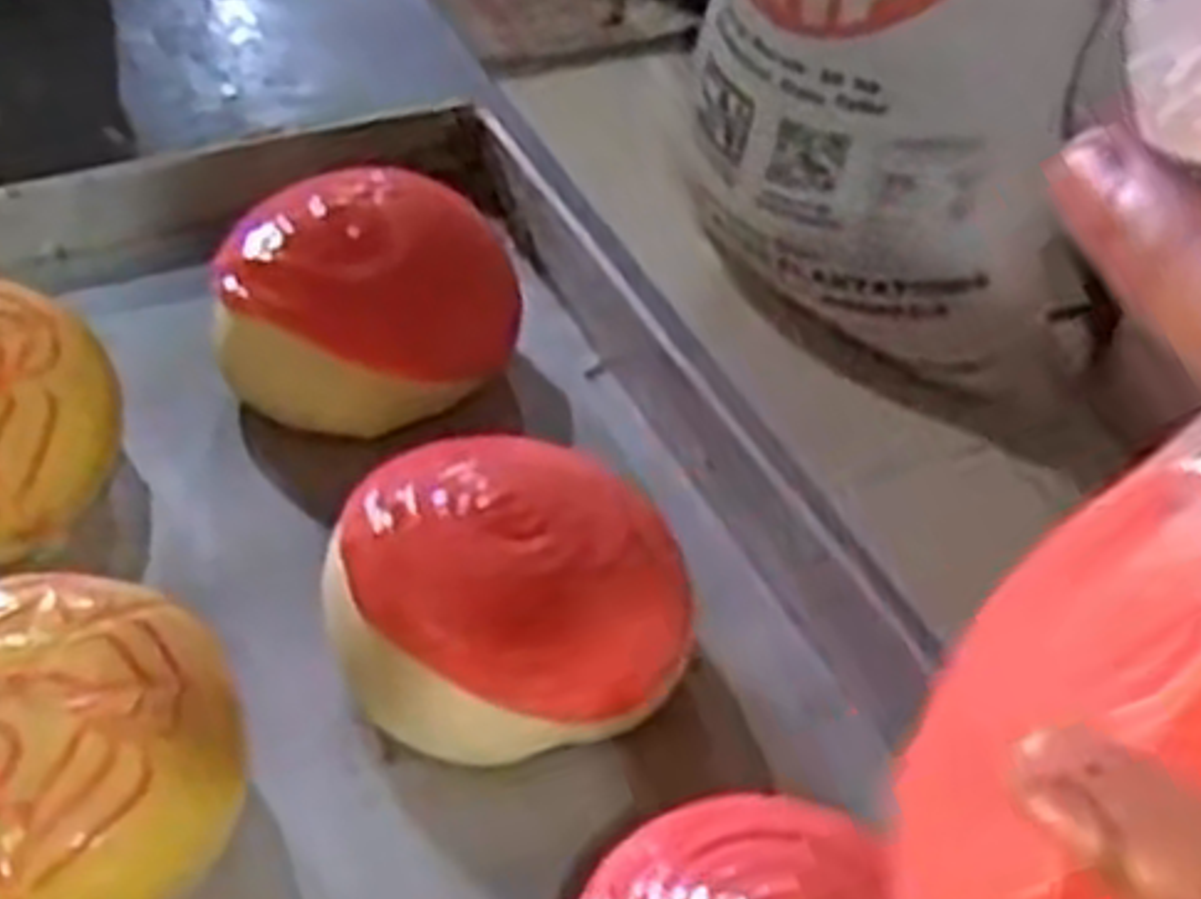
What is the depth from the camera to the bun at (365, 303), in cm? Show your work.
Opposite edges: (213, 303), (522, 303)
Physical size across the view ≈ 9.9 cm
Apparent size = 522 - 213 = 309 px
Focal length ≈ 1780 px
Distance from the camera = focal length * physical size / apparent size = 1780 * 9.9 / 309 = 57.0 cm
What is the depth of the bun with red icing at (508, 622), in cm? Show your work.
Opposite edges: (323, 604), (695, 604)
Physical size across the view ≈ 9.9 cm
Apparent size = 695 - 323 = 372 px
Distance from the camera = focal length * physical size / apparent size = 1780 * 9.9 / 372 = 47.4 cm
